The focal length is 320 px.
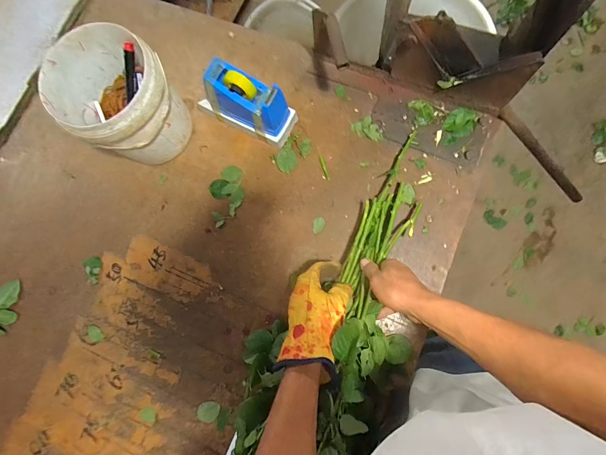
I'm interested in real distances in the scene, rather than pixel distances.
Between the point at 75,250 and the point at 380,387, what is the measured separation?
0.596m

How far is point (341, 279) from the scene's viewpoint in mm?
514

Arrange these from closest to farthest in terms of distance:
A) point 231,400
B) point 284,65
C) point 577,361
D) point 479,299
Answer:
1. point 577,361
2. point 231,400
3. point 284,65
4. point 479,299

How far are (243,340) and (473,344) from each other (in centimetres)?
35.6

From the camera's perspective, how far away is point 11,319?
58.3cm

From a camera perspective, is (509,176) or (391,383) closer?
(391,383)

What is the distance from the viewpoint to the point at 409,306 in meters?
0.409

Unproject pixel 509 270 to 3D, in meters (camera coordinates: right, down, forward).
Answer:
(0.784, 0.163, 1.205)

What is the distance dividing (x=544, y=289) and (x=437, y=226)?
96.3cm

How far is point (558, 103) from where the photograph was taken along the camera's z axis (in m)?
1.284

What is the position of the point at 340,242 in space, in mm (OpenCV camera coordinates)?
(66, 27, 567)

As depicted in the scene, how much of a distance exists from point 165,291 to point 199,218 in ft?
0.470

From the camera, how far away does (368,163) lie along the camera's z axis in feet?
1.906

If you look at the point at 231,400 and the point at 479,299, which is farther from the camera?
the point at 479,299

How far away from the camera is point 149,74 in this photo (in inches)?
17.82

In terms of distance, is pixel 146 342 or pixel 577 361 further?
pixel 146 342

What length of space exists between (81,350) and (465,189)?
73.3 cm

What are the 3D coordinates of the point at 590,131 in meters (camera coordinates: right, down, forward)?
(1.125, -0.377, 1.239)

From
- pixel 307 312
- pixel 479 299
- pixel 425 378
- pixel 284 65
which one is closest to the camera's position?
pixel 307 312

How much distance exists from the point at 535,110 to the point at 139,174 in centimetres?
150.8

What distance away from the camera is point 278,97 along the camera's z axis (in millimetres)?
510

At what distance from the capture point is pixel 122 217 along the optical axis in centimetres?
60.4

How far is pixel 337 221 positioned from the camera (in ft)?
1.879
